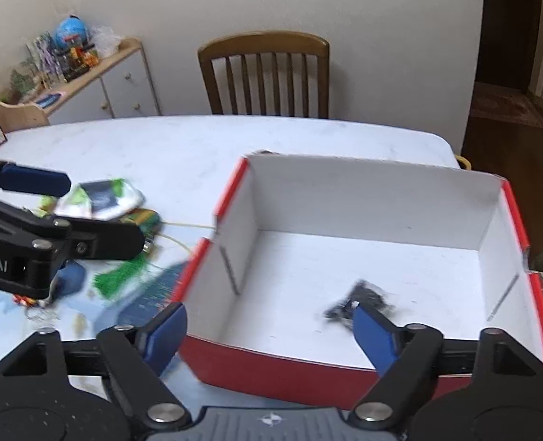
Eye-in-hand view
Compared with the spot at pixel [382, 311], is the spot at pixel [542, 213] closer to the camera? Yes or no?
Answer:
No.
Compared with the spot at pixel [232, 424], is the spot at pixel [246, 199] farther from the camera? Yes or no?
Answer:
Yes.
What's the spatial distance between the spot at pixel [232, 424] and the spot at pixel [416, 313]?
Answer:
Estimated: 0.321m.
Straight-line distance, the spot at pixel [382, 311] to the spot at pixel [523, 246]?
Answer:
Close to 0.154m.
Which is at a greater distance from the camera, the spot at pixel [523, 246] or the spot at pixel [306, 367]?
Answer:
The spot at pixel [523, 246], I'd say.
the depth at the spot at pixel [416, 313]?
Answer:
Roughly 0.329m.
